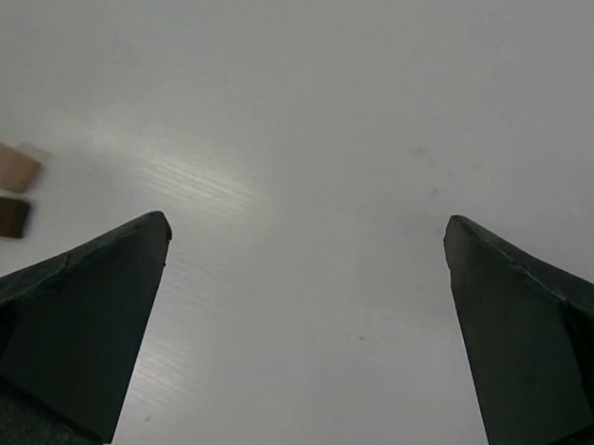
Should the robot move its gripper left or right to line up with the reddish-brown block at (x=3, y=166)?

left

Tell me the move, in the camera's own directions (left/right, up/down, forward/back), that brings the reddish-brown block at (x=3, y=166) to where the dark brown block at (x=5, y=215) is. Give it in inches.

0.1 in to the right; 1.5 in down; 0.1 in back

